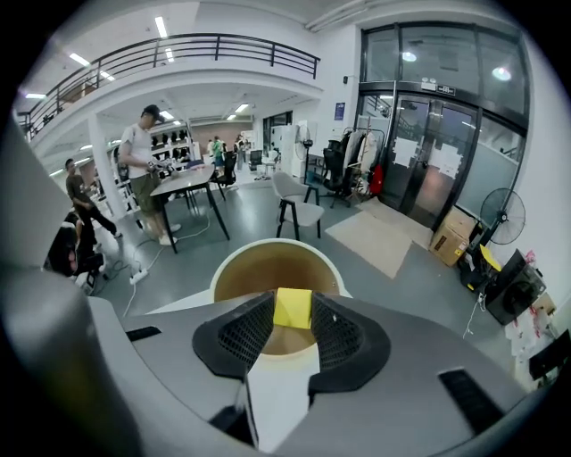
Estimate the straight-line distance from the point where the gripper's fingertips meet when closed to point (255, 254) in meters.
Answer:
0.15

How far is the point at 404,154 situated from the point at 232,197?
3.65 metres

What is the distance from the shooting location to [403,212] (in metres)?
2.45

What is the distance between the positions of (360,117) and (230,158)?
3316mm

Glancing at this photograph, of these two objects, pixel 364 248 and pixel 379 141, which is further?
pixel 379 141

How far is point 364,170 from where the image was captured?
244.3 cm

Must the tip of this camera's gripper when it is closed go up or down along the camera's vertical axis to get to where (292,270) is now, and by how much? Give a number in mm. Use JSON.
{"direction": "down", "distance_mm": 37}

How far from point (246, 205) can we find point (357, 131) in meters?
2.75

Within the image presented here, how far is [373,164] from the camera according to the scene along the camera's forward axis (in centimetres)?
250.7

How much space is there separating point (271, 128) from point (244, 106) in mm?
1497

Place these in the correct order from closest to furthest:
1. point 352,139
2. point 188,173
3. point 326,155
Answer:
point 188,173, point 326,155, point 352,139

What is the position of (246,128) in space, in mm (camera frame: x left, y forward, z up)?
(1960, 4808, 4225)

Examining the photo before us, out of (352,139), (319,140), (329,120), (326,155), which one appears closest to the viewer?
(326,155)

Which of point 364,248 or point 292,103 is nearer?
point 364,248

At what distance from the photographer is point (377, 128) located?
89.63 inches

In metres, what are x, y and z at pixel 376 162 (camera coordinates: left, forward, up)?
(-1.804, 2.486, 1.418)

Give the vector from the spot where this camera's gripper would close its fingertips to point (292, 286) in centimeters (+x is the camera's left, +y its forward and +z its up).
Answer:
(-0.6, 19.2, -8.3)

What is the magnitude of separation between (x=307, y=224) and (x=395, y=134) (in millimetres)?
2906

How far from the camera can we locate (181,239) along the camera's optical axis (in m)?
1.51

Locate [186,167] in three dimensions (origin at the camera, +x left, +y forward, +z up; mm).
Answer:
(1843, 1855, 1037)

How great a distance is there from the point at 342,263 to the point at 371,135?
100.92 inches

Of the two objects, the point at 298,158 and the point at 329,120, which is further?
the point at 298,158

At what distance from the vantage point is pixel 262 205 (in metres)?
2.36

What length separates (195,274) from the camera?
113.6 cm

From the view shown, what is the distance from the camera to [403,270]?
129.2 centimetres

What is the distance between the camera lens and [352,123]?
2.65m

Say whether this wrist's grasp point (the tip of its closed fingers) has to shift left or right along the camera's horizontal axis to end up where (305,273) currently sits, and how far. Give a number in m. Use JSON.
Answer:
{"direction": "right", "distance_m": 0.033}
